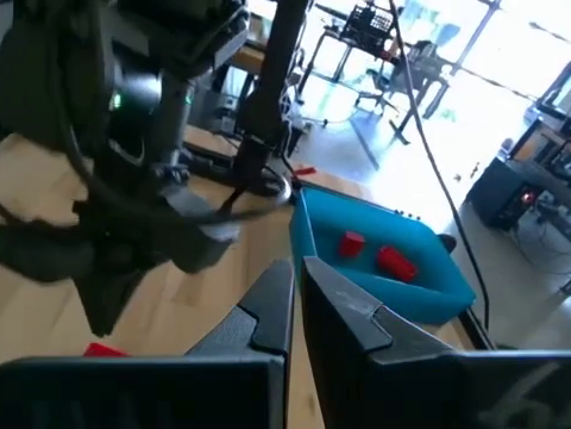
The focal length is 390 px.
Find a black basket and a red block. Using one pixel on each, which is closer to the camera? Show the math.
Black basket: at (366, 30), depth ≈ 354.5 cm
Red block: at (393, 262), depth ≈ 62.1 cm
Depths: 62.1 < 354.5
Closer: red block
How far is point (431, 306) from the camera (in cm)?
53.1
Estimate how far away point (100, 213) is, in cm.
26.2
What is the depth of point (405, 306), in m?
0.53
